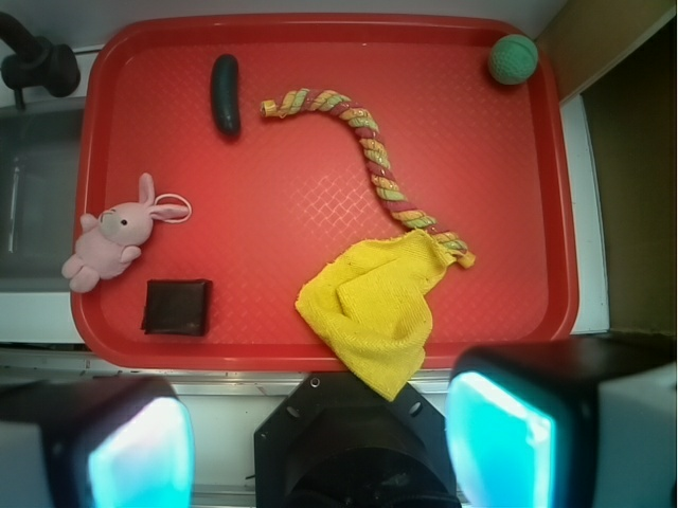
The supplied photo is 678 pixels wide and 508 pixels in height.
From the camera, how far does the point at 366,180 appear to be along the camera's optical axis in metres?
0.294

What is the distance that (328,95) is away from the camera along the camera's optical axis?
286mm

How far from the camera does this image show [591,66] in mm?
253

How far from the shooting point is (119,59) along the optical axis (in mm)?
297

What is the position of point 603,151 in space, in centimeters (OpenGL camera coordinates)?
(25.5, 9.7, -29.6)

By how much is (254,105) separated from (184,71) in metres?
0.072

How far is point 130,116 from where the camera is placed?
0.297 meters

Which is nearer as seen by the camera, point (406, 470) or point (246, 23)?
point (406, 470)

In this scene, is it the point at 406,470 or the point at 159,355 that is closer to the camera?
the point at 406,470

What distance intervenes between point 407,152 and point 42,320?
0.347 metres

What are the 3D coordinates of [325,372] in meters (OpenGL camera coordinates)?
(0.003, -0.087, -0.270)

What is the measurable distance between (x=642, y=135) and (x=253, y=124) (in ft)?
1.041

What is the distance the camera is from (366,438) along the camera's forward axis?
0.684ft

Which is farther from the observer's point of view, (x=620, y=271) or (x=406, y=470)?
(x=620, y=271)

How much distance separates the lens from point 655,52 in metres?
0.223

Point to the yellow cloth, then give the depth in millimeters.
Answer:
[375, 302], 270 millimeters

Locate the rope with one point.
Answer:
(373, 158)

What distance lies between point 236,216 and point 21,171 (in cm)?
21.0

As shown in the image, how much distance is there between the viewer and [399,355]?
24.7cm
